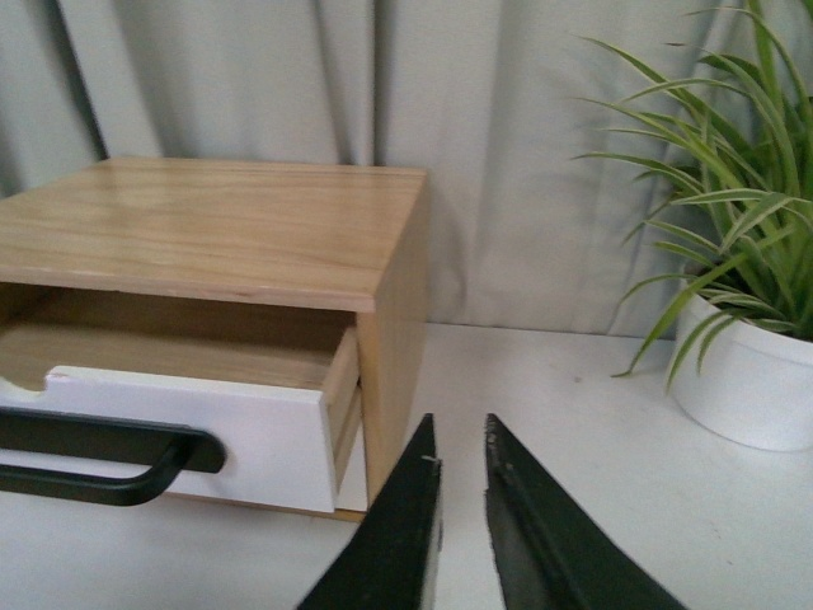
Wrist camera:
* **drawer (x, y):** x=189, y=431
